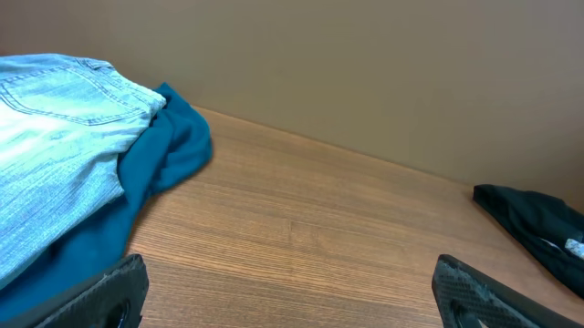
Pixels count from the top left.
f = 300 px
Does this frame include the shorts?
Yes
